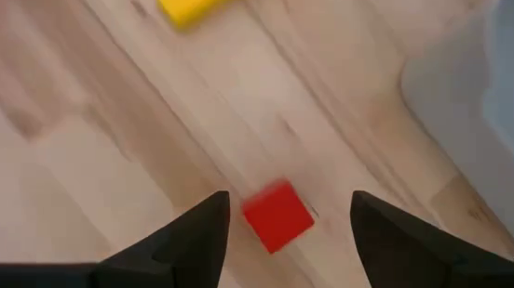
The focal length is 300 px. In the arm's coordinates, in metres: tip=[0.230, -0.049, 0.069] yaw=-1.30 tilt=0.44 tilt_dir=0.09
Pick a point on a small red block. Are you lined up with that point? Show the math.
Small red block: pixel (278, 215)
Where the gripper would land: (272, 194)
Gap right in the image ≈ 0.003 m
Gap up in the image ≈ -0.011 m
Image right, in the arm's axes = (cos(yaw), sin(yaw)) = (cos(-1.30), sin(-1.30)) = (0.267, -0.964)
Image up, in the arm's axes = (-sin(yaw), cos(yaw)) = (0.964, 0.267)
Move = gap right · image right + gap up · image up = 0.003 · (0.267, -0.964) + (-0.011) · (0.964, 0.267) = (-0.010, -0.006) m
Target = tip + move = (0.230, -0.049) + (-0.010, -0.006) = (0.220, -0.055) m
Length of the move = √((-0.010)² + (-0.006)²) = 0.012 m
Lined up (within 0.02 m)? 0.012 < 0.02, so yes
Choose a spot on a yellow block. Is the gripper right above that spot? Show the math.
Yellow block: pixel (199, 0)
Where the gripper would land: (272, 194)
Gap right in the image ≈ -0.043 m
Gap up in the image ≈ 0.111 m
Image right, in the arm's axes = (cos(yaw), sin(yaw)) = (cos(-1.30), sin(-1.30)) = (0.267, -0.964)
Image up, in the arm's axes = (-sin(yaw), cos(yaw)) = (0.964, 0.267)
Move = gap right · image right + gap up · image up = -0.043 · (0.267, -0.964) + 0.111 · (0.964, 0.267) = (0.096, 0.071) m
Target = tip + move = (0.230, -0.049) + (0.096, 0.071) = (0.326, 0.022) m
Length of the move = √(0.096² + 0.071²) = 0.119 m
Lined up (within 0.02 m)? 0.119 ≥ 0.02, so no
